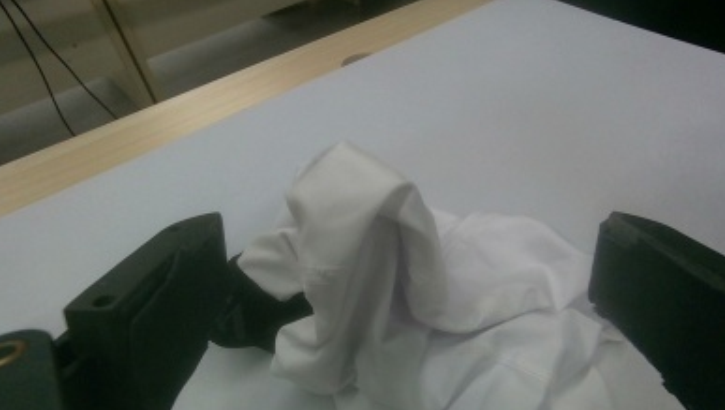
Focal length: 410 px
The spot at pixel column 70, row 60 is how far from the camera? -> Approximately 1165 mm
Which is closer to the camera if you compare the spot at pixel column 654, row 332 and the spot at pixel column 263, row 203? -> The spot at pixel column 654, row 332
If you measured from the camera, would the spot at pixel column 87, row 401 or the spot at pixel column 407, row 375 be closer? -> The spot at pixel column 87, row 401
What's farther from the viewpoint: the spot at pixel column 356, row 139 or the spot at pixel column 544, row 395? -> The spot at pixel column 356, row 139
